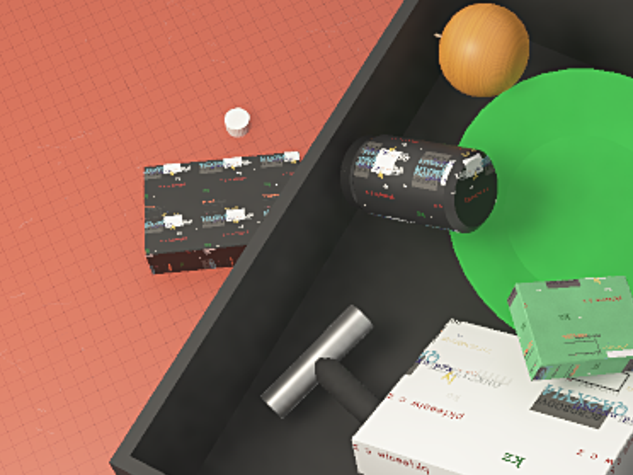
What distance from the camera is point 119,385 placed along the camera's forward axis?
141.2 cm

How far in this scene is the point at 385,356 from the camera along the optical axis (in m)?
1.40

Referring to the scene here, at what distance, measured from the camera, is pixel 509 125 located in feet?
4.51

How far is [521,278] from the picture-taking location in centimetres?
134.6

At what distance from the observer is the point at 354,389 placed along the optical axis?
4.360ft

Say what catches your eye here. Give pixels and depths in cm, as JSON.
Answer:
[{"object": "plate", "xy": [603, 198], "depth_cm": 137.6}, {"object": "box", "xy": [210, 208], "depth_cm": 144.0}, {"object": "jar", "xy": [421, 183], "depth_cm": 127.3}]

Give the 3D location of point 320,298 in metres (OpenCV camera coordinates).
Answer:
(0.004, 0.055, 1.432)

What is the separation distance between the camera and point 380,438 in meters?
1.24

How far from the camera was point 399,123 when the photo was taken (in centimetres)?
147.5

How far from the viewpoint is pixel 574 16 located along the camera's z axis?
4.822ft
